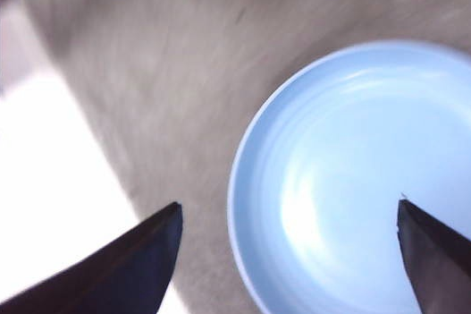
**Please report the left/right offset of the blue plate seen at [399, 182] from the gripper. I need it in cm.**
About 7cm right, I think.

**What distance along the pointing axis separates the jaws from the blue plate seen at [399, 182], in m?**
0.13m.

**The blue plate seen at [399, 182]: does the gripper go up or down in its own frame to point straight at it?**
It's down.

